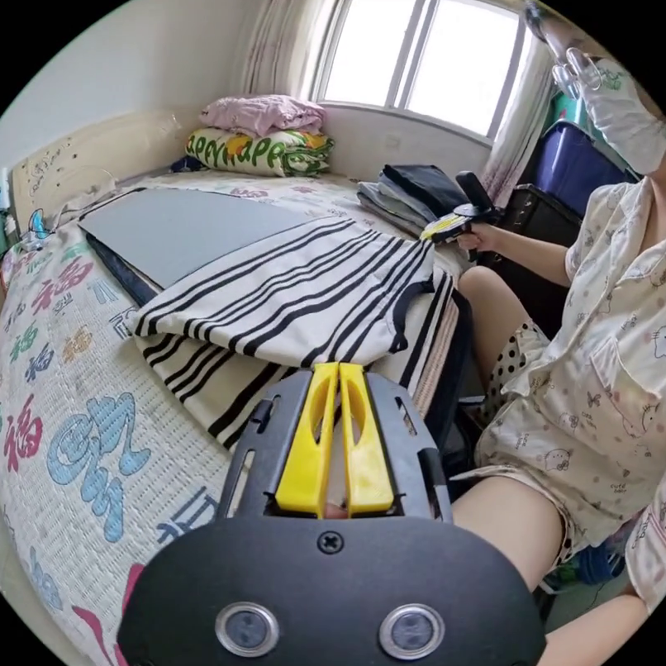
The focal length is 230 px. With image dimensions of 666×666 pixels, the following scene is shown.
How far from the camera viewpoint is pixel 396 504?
0.055 meters

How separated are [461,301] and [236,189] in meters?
1.123

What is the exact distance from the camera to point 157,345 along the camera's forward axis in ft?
0.977

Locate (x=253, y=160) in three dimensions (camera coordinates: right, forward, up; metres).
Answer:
(-0.541, 1.307, 1.193)

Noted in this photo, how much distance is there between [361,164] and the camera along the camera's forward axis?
1630mm

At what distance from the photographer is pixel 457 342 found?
44.7 cm

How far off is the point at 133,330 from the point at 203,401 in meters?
0.197

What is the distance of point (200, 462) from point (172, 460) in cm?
3.6

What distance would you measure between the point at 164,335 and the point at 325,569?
0.386 meters

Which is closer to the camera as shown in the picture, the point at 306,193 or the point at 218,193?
the point at 218,193

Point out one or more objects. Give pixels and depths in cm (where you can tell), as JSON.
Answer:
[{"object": "seated person", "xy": [639, 353]}, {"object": "bed", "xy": [61, 419]}, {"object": "grey board", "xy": [177, 234], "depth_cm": 54.4}]

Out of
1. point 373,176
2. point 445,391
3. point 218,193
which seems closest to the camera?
point 445,391

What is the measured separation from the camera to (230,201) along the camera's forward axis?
30.31 inches

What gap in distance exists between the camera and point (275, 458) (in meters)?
0.068

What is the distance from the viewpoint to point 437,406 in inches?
12.98

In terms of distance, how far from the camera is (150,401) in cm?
24.5

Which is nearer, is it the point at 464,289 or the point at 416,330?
the point at 416,330

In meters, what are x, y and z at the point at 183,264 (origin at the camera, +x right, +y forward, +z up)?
(-0.325, 0.439, 0.157)
